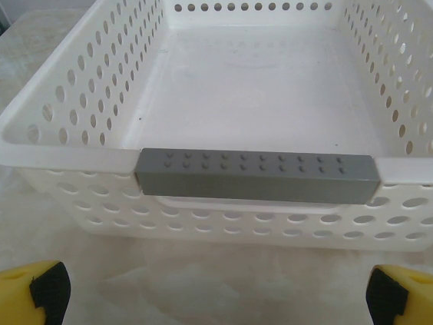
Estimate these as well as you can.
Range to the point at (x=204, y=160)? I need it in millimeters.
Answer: Around 105 mm.
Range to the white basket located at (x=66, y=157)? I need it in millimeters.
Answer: Around 109 mm.
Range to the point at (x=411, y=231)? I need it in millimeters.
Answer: Around 134 mm.
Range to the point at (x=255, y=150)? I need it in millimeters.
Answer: Around 216 mm.
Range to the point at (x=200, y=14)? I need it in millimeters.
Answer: Around 339 mm.
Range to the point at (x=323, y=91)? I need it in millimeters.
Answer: Around 257 mm.
